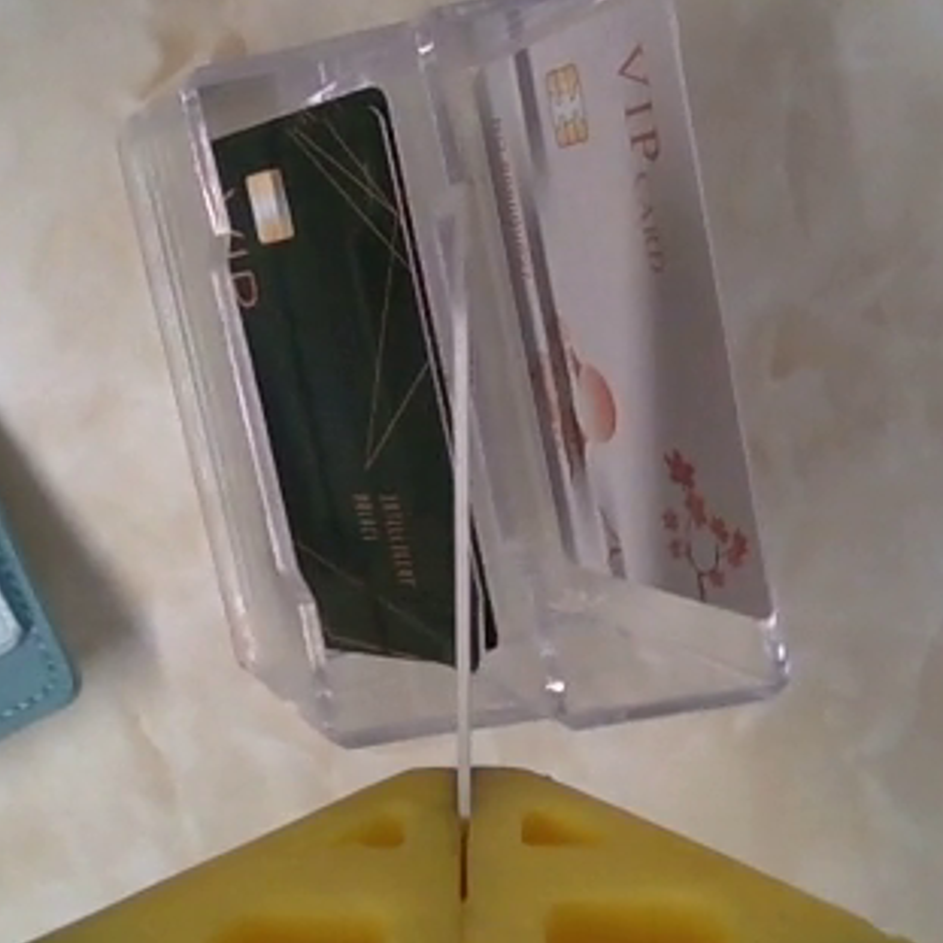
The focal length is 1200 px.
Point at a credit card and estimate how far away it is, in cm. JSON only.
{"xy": [328, 286], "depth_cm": 18.3}
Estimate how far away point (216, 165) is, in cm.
19.5
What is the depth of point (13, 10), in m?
0.208
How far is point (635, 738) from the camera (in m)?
0.233
